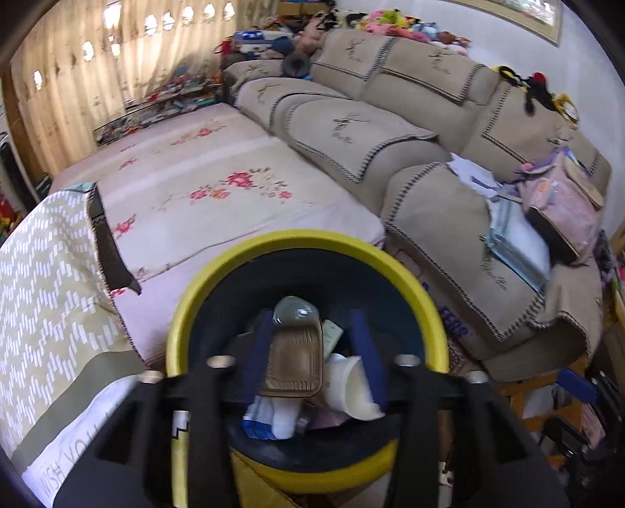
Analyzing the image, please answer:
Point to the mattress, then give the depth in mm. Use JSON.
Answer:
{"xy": [219, 184], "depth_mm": 1028}

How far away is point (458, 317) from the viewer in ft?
2.487

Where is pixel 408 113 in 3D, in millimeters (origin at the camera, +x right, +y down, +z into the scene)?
(549, -810, 1096)

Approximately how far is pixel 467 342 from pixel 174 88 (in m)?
2.781

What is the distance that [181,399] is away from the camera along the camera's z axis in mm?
62

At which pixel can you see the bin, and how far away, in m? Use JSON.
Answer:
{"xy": [309, 250], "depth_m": 0.246}

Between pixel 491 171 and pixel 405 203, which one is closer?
pixel 405 203

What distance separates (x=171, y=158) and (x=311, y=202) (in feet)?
3.028

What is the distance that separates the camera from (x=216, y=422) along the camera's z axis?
0.049 metres

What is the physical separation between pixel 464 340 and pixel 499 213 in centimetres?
49.8

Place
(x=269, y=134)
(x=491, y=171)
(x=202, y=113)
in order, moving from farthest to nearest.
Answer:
(x=202, y=113), (x=269, y=134), (x=491, y=171)

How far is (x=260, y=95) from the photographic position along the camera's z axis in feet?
4.164

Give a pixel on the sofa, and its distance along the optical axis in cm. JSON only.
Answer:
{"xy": [410, 129], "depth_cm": 94.9}

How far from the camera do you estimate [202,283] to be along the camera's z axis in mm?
192

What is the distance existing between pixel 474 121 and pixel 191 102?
218.1cm

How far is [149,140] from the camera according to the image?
4.373 feet

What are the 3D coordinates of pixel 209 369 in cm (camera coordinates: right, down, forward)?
(-3.4, 3.8, 7.0)

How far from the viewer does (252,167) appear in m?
1.129

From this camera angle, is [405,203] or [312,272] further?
[405,203]

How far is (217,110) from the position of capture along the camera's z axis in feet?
5.470
